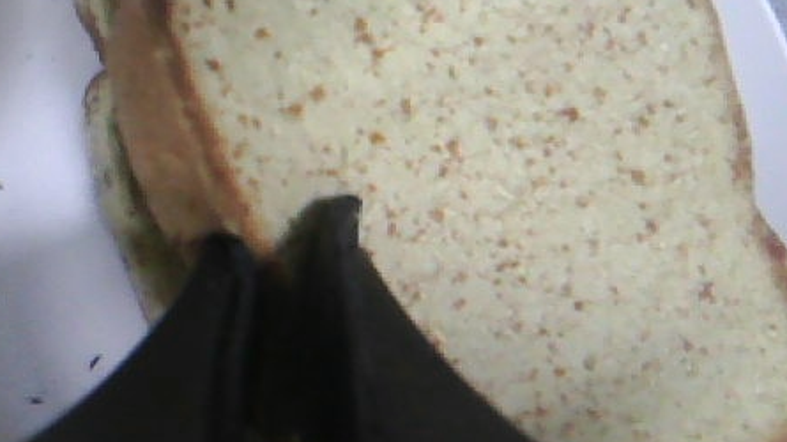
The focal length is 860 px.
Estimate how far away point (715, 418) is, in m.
0.142
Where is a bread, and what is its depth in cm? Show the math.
Position in the image: (469, 45)
Edge pixels: (122, 235), (718, 27)
Span in the image = √((718 - 122)² + (235 - 27)²) = 631 px
Real span ≈ 10.8 cm
Distance = focal length × real span / span in the image = 860 × 10.8 / 631 = 14.7 cm
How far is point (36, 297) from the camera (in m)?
0.143
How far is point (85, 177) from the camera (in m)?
0.149
